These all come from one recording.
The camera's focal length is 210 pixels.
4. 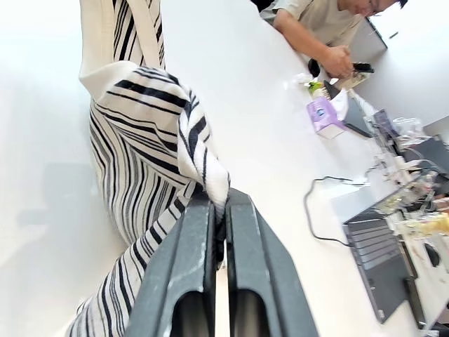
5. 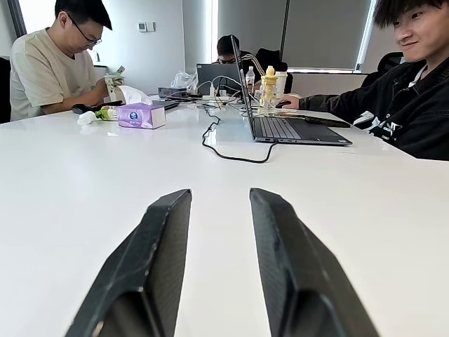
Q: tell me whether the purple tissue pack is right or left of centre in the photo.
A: Left.
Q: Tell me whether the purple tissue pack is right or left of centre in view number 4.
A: Right.
